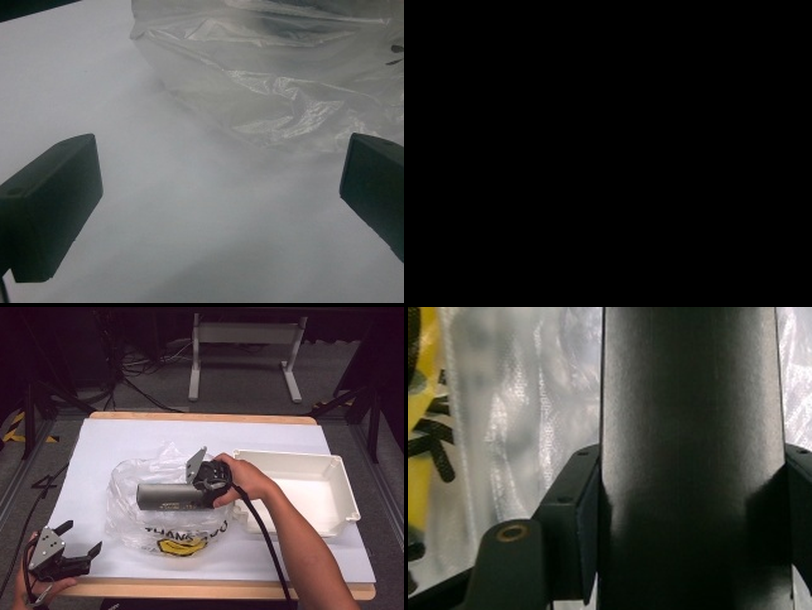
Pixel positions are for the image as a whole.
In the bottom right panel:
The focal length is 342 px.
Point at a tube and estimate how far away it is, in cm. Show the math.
Location: (690, 413)
Edge pixels: (601, 444), (783, 444)
Span in the image = 783 − 601 = 182 px
Actual span ≈ 4.5 cm
Depth = focal length × actual span / span in the image = 342 × 4.5 / 182 = 8.5 cm
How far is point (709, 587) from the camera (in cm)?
7.8
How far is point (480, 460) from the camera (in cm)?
14.1
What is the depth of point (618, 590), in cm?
7.8
